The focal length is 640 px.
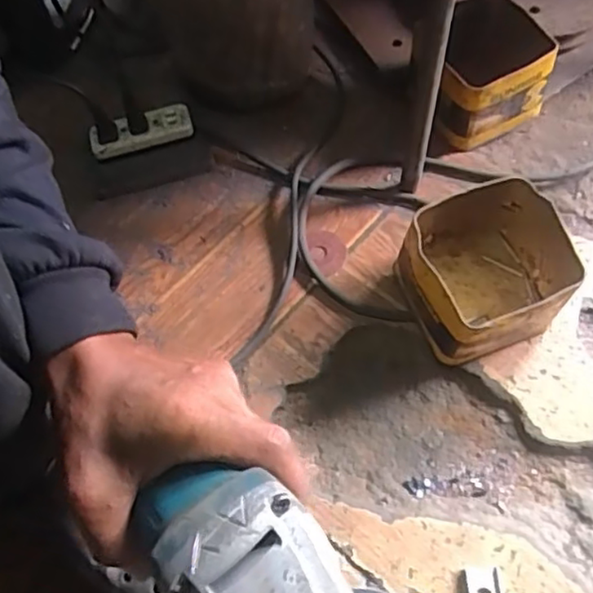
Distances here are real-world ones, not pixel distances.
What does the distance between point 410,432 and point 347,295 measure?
13.7 cm

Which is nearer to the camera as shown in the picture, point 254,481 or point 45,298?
point 254,481

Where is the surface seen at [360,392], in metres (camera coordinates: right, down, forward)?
(0.057, 0.085, 0.575)

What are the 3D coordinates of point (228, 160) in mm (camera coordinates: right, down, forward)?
(-75, -151, 694)

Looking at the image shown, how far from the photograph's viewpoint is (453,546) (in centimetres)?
50.1

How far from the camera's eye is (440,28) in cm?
48.3

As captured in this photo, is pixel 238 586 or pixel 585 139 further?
pixel 585 139

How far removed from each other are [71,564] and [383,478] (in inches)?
9.77

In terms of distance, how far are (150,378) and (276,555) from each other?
0.10 meters

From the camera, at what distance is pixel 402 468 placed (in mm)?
549

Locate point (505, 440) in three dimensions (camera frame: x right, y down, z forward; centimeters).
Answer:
(17.8, 12.2, 55.2)

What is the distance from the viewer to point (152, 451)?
292mm

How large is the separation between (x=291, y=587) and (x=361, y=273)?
40.2 centimetres

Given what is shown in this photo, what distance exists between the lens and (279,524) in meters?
0.26

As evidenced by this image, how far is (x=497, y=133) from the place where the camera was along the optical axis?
26.77 inches

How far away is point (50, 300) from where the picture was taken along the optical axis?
0.33m

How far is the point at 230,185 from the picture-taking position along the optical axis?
68.4cm

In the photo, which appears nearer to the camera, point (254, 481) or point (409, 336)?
point (254, 481)

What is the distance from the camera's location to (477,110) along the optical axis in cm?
63.2

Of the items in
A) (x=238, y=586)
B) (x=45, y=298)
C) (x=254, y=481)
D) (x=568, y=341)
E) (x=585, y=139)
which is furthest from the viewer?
(x=585, y=139)

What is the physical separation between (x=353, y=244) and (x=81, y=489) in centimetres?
40.2

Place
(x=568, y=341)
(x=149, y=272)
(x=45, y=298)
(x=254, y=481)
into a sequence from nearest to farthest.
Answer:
(x=254, y=481)
(x=45, y=298)
(x=568, y=341)
(x=149, y=272)

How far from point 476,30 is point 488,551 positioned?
0.51 meters
